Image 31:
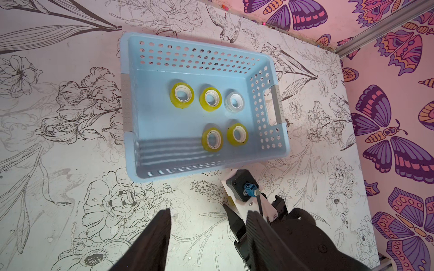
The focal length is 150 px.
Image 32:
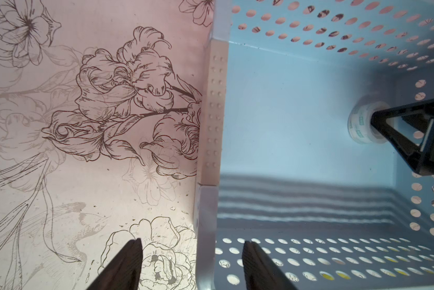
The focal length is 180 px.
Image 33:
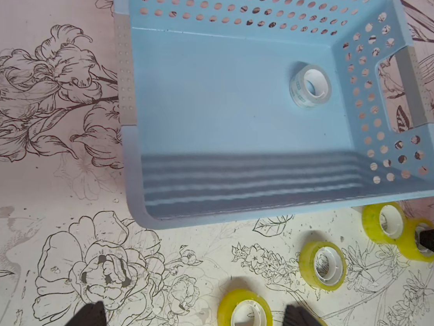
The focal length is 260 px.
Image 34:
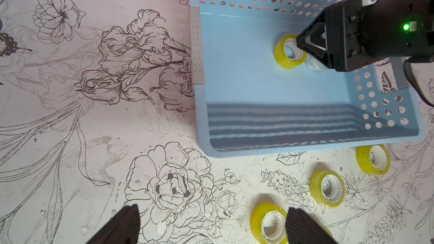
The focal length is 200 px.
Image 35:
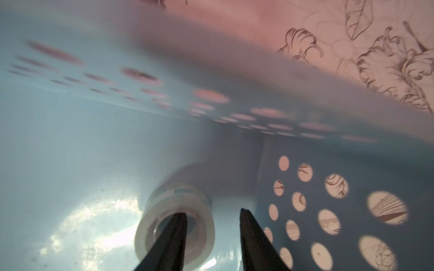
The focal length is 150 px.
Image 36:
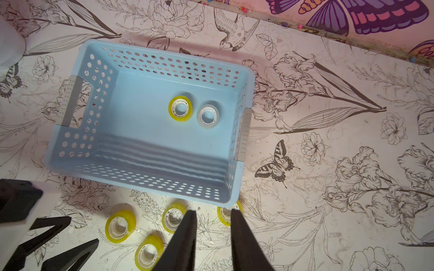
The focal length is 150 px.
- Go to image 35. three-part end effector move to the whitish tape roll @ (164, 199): left by 2.8 centimetres / up by 1.9 centimetres / back by 0.2 centimetres
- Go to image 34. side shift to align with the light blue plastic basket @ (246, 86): right by 4.7 centimetres
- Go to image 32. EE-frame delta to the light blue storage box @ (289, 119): right by 11.0 centimetres / up by 2.8 centimetres / forward by 13.1 centimetres
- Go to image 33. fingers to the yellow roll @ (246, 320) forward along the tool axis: 10.2 centimetres
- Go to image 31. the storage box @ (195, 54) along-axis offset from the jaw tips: 26.1 centimetres
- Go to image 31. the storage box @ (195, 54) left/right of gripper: left
